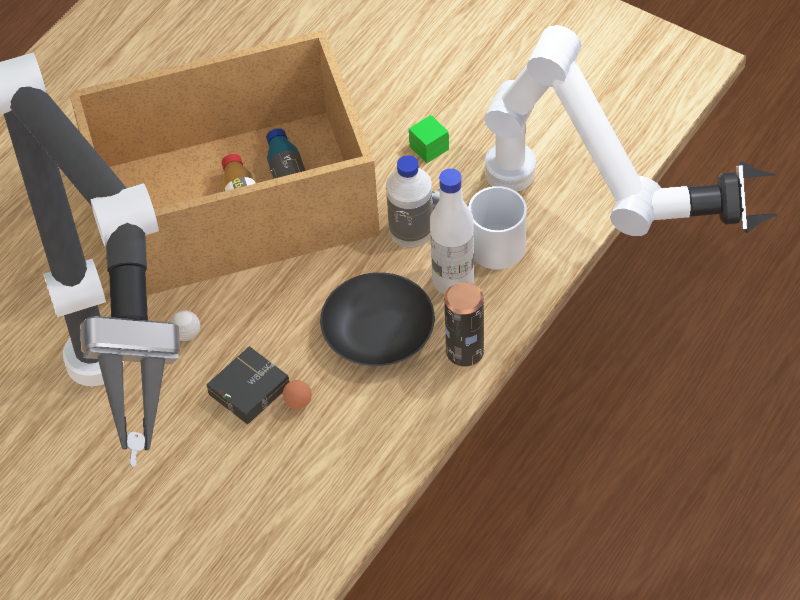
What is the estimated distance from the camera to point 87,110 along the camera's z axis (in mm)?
3068

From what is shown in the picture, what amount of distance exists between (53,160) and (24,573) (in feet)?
1.85

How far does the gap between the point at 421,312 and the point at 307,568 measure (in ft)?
1.39

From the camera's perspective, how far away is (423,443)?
2.88 metres

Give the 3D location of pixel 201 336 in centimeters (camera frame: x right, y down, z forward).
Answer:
(-27.9, 5.1, 299.5)

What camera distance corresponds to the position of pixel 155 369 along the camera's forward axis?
2518mm

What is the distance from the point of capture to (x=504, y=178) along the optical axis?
3.10 meters

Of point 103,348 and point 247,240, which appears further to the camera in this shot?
point 247,240

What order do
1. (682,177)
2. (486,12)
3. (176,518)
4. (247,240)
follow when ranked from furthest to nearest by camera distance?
1. (682,177)
2. (486,12)
3. (247,240)
4. (176,518)

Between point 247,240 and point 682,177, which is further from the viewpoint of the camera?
point 682,177

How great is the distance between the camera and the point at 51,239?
2.75 meters

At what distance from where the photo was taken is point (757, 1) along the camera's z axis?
4.45 metres

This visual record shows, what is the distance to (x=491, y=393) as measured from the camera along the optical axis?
2927mm

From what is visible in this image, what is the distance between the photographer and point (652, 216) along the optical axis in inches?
114.65

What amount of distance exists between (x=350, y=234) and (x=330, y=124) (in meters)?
0.22

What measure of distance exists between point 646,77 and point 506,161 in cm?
30.4

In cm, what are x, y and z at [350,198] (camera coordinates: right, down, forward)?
(-7.0, -14.3, 300.1)
